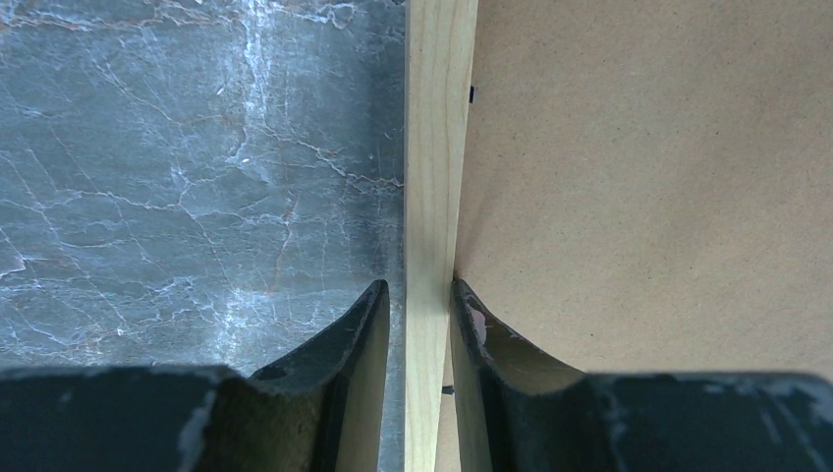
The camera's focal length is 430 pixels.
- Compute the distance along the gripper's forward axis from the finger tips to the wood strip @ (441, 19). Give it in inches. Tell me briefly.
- The approach-axis offset between the TCP and the wood strip @ (441, 19) is 1in.
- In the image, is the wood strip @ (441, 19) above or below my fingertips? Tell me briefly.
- The wood strip @ (441, 19) appears above the fingertips in the image.
